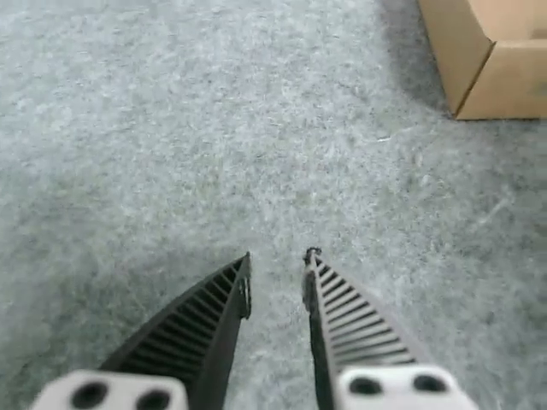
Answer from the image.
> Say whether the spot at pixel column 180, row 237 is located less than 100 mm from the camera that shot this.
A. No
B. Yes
A
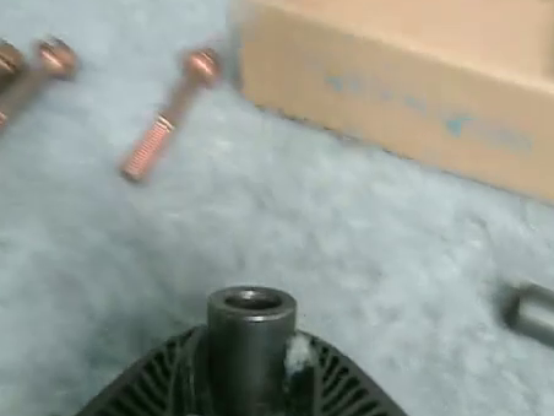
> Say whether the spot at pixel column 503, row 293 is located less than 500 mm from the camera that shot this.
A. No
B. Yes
B
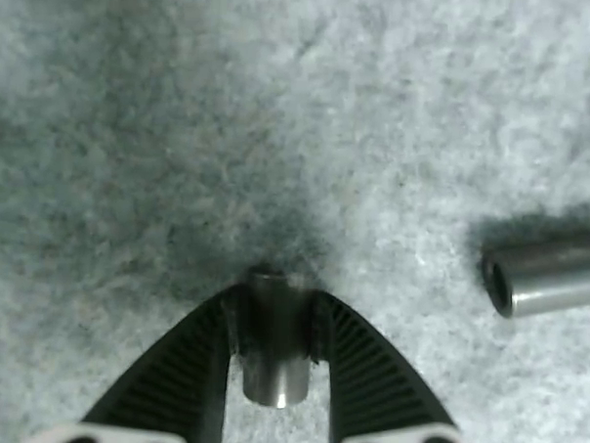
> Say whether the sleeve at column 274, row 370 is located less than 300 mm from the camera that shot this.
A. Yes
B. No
A
